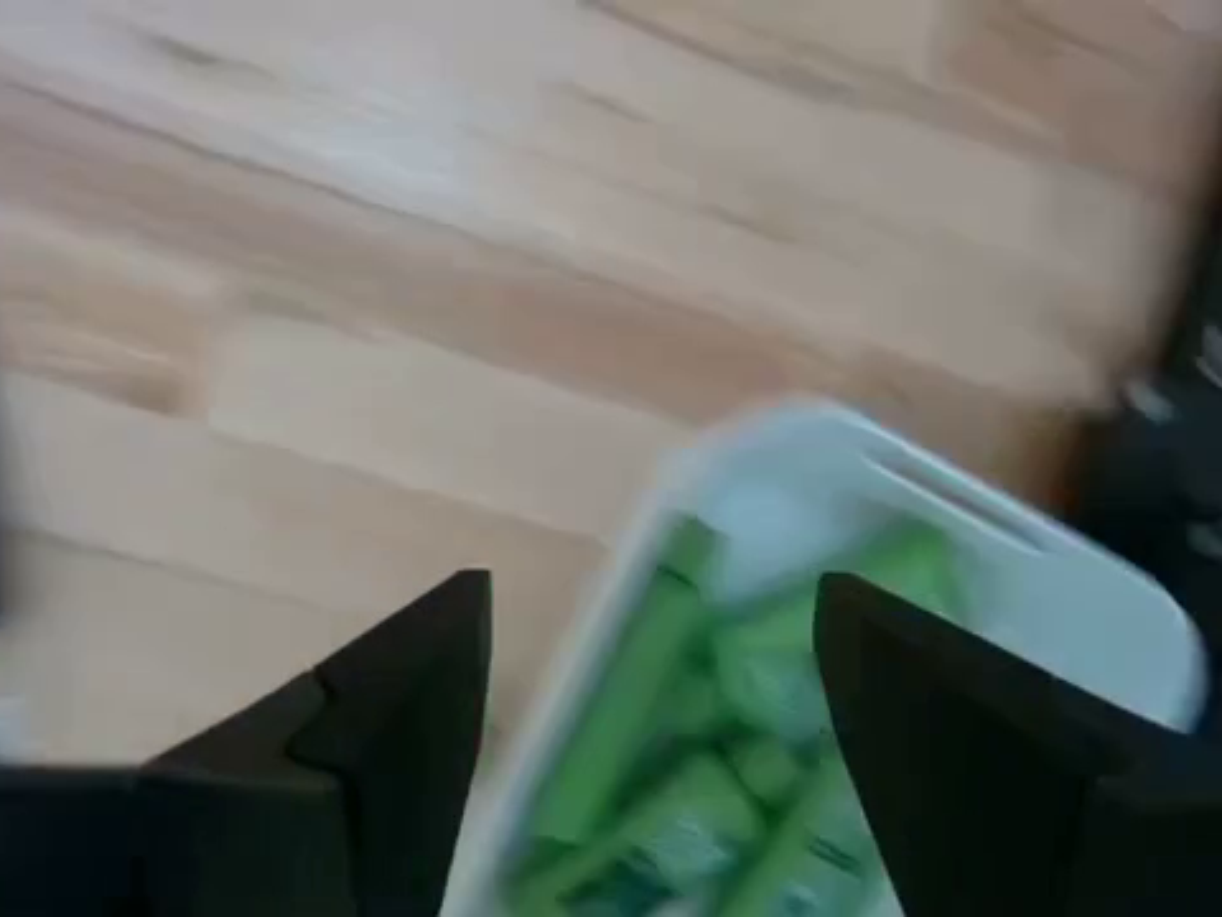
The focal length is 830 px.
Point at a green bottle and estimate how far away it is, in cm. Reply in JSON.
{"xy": [617, 727], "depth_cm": 24.6}
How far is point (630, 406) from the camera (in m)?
0.26
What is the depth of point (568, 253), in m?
0.25
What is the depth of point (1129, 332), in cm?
27.6
